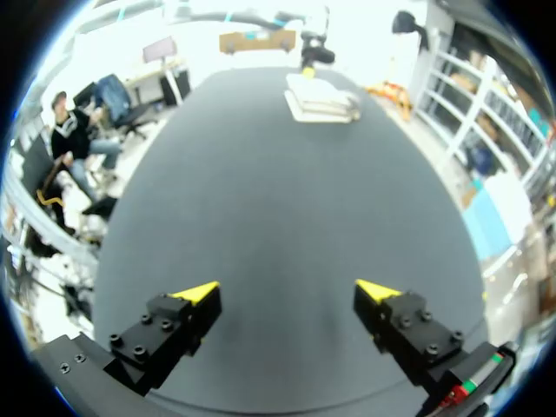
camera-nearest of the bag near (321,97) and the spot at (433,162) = the bag near (321,97)
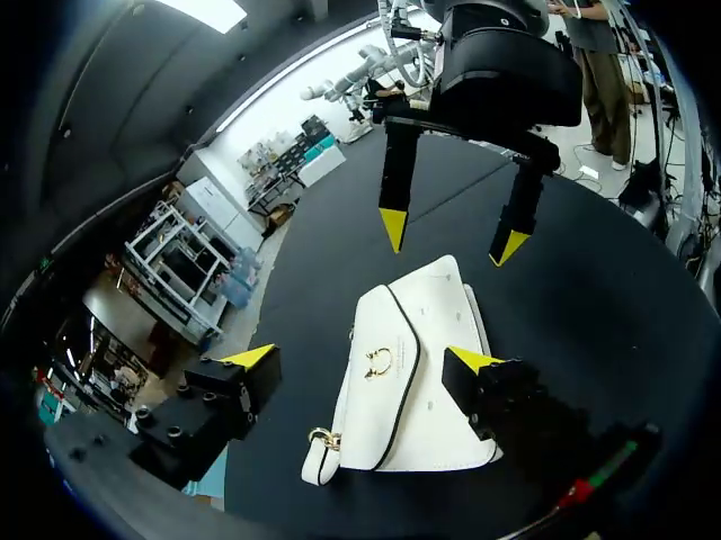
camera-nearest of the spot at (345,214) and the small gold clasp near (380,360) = the small gold clasp near (380,360)
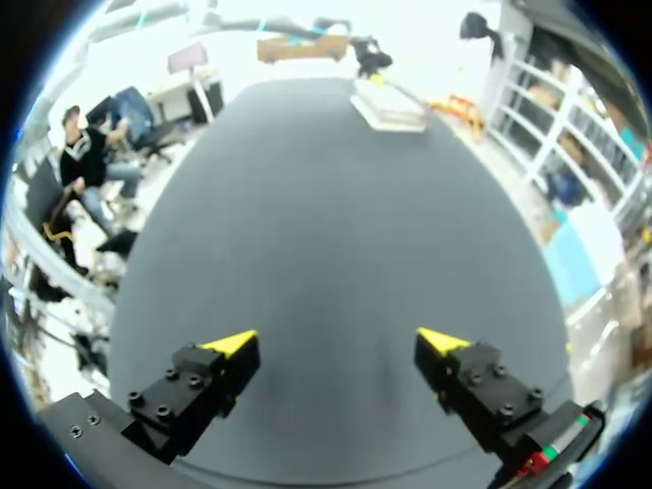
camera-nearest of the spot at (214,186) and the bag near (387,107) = the spot at (214,186)
